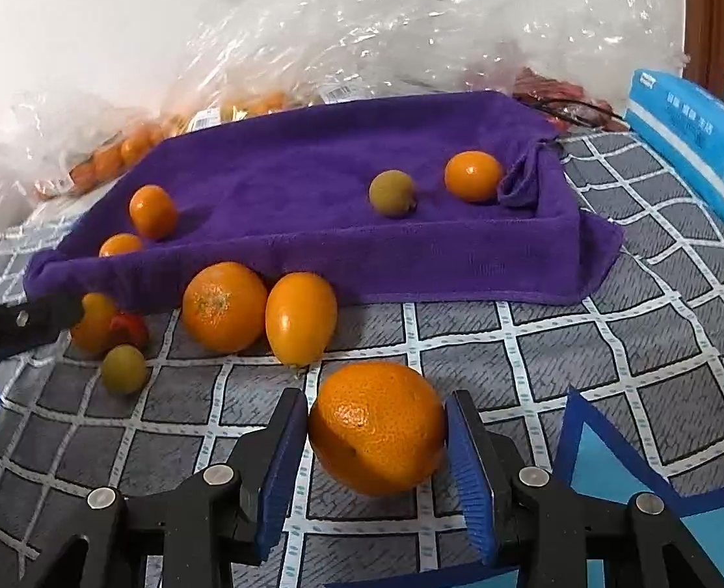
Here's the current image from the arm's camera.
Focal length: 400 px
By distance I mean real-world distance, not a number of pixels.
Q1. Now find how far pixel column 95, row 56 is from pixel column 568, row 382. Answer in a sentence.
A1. The distance from pixel column 568, row 382 to pixel column 95, row 56 is 664 mm.

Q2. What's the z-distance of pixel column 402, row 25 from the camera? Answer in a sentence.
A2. The range from the camera to pixel column 402, row 25 is 293 mm.

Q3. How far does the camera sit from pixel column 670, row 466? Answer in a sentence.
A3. The range from the camera to pixel column 670, row 466 is 100 mm.

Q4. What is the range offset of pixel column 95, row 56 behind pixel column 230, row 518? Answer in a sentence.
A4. Pixel column 95, row 56 is more remote from the camera than pixel column 230, row 518 by 344 mm.

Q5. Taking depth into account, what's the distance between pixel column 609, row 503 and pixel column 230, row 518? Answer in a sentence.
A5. A string stretched from pixel column 609, row 503 to pixel column 230, row 518 would measure 79 mm.

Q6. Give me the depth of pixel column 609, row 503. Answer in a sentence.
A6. The image puts pixel column 609, row 503 at a depth of 65 mm.

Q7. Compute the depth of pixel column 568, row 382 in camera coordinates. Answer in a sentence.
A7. Measured from the camera, pixel column 568, row 382 is 137 mm away.

